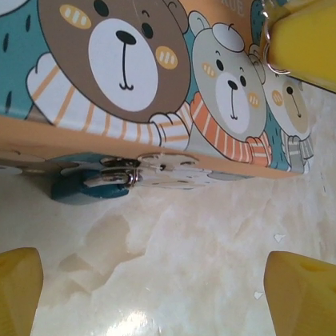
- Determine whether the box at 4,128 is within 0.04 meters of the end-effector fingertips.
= No
